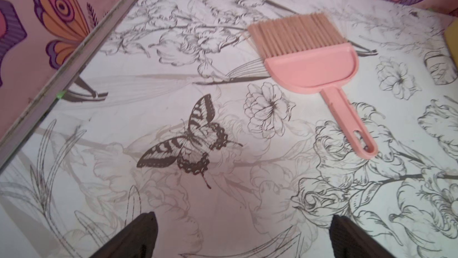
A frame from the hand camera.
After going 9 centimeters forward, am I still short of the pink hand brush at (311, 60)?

yes

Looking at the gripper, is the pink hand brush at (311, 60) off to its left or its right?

right

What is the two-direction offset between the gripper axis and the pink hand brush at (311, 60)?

right 8.3 centimeters and up 4.4 centimeters

